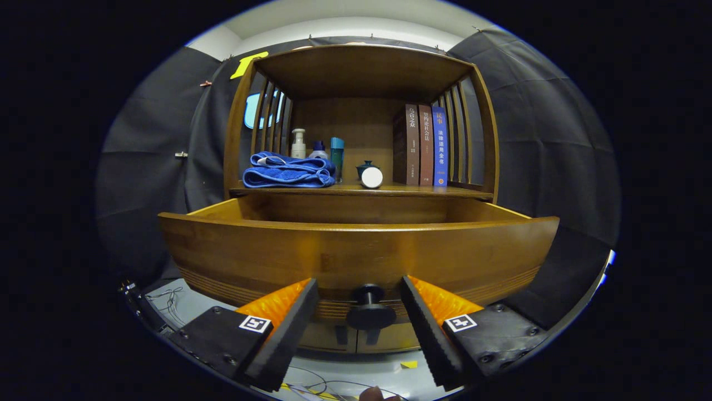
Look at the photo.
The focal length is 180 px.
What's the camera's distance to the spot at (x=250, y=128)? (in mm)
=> 850
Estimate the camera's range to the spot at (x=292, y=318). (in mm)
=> 79
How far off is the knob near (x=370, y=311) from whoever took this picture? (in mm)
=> 111
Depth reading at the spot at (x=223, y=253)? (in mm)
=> 139
